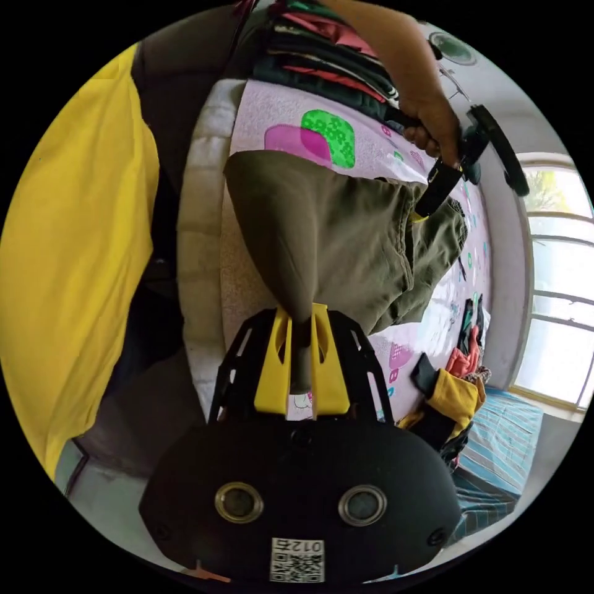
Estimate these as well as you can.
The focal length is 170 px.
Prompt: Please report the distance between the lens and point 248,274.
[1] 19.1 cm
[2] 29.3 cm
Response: [2]

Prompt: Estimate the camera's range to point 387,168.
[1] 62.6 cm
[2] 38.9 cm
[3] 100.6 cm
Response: [2]

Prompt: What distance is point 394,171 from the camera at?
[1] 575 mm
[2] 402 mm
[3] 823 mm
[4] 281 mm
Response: [2]

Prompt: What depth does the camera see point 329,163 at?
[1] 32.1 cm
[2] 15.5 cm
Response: [1]

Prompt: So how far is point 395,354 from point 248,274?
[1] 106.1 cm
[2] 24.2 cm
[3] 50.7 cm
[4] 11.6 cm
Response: [3]

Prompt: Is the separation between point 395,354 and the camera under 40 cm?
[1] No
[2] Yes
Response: [1]

